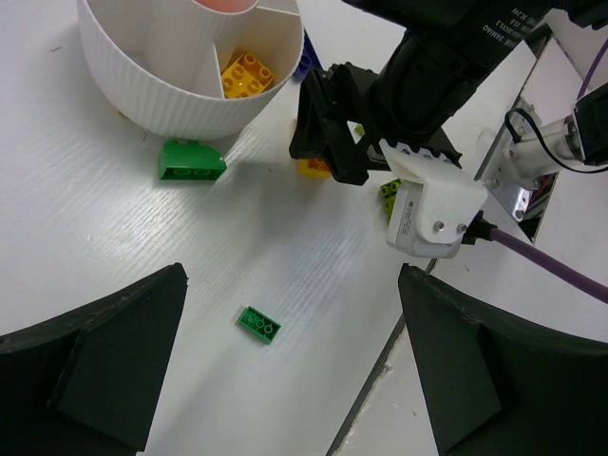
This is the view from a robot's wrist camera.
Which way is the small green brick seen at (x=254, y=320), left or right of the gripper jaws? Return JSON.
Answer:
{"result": "left"}
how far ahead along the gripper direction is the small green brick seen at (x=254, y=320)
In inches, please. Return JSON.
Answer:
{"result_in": 2.2}
